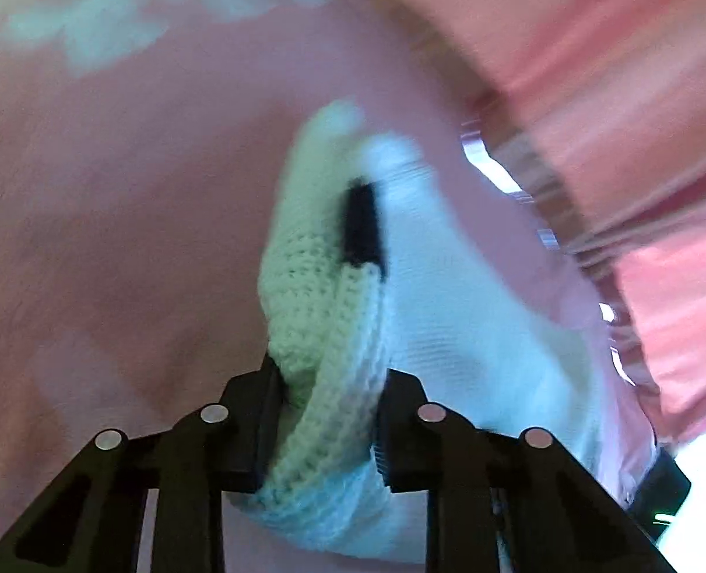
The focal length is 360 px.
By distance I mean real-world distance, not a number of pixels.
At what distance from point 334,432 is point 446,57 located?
47.1 centimetres

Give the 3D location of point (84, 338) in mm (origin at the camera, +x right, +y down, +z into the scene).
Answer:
(-113, 25, 121)

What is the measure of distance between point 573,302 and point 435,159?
1.175ft

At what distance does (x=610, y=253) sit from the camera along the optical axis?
52.7cm

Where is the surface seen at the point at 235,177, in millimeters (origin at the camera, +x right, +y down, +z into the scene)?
(-71, -66, 204)

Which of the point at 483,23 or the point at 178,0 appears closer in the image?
the point at 178,0

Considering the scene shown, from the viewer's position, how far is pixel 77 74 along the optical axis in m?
0.145

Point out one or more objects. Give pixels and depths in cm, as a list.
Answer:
- pink blanket [91,225]: 13.7 cm

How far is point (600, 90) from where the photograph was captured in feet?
1.010

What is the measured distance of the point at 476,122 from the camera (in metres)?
0.442

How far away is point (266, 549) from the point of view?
134 mm

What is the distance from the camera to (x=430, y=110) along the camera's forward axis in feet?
1.425

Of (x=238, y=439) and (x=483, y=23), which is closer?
(x=238, y=439)

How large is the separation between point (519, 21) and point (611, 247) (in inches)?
16.09

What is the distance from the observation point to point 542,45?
13.08 inches

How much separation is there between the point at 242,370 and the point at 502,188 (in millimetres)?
445

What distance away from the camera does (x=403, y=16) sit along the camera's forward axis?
1.166 feet

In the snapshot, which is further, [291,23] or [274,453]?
[291,23]
